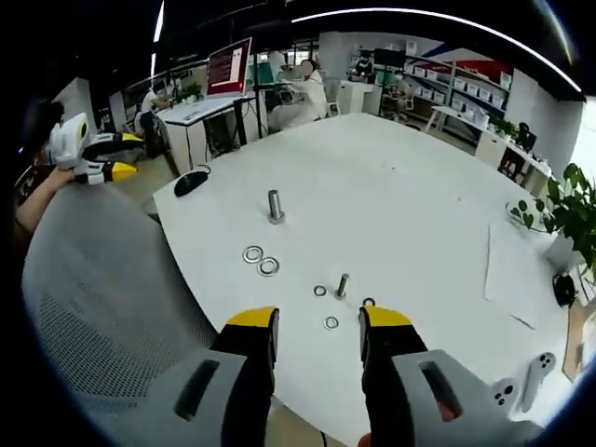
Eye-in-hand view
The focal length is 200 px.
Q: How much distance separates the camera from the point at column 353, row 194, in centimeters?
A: 44.8 centimeters
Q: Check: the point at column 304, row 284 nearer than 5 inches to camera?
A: No
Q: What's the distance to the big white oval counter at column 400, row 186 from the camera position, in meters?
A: 0.477 meters
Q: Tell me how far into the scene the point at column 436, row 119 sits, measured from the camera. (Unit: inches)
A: 148.8 inches
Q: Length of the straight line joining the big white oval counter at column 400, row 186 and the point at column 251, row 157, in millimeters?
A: 457 millimeters
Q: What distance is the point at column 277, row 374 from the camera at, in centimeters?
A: 18.9 centimeters
